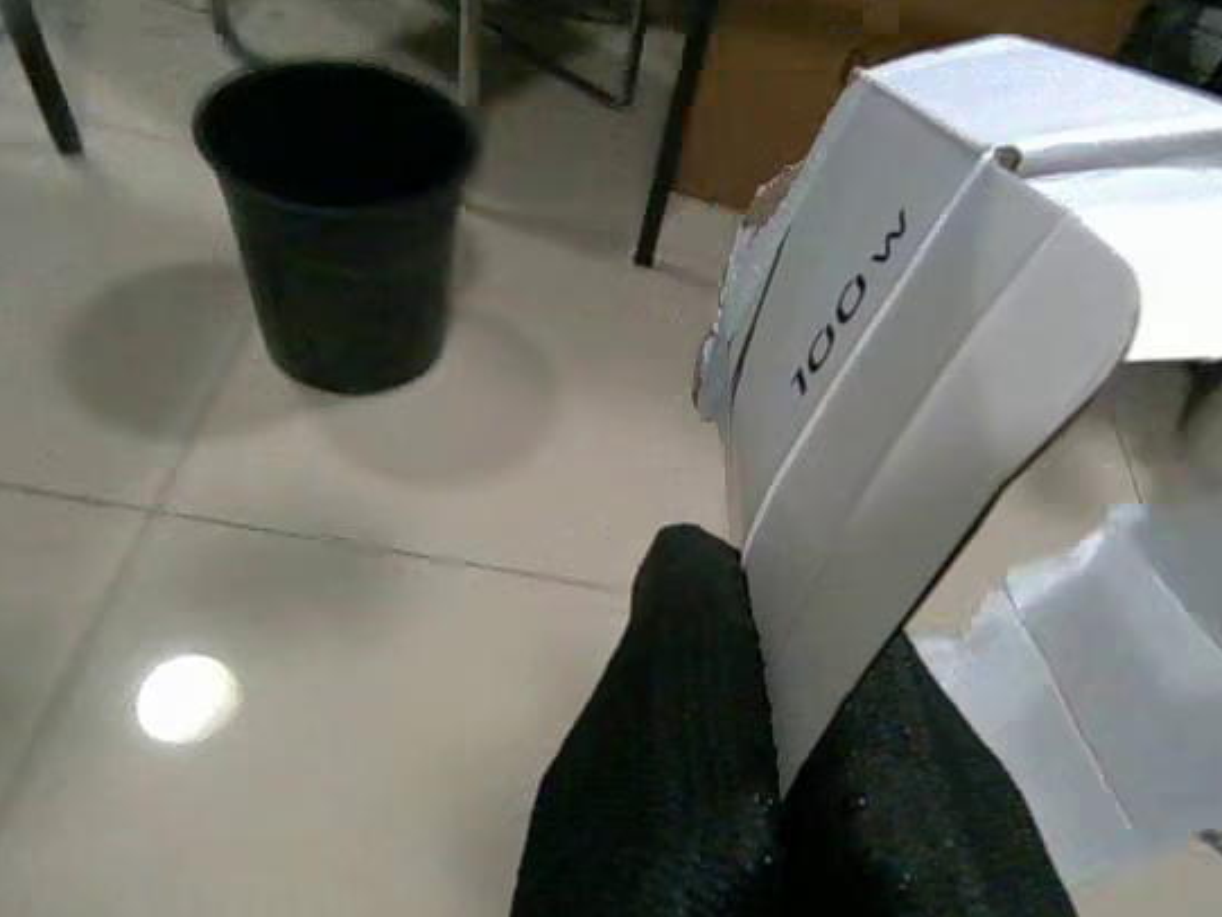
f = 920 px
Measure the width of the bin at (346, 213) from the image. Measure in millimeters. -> About 226 mm across.
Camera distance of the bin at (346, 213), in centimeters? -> I'd estimate 79.9 cm.
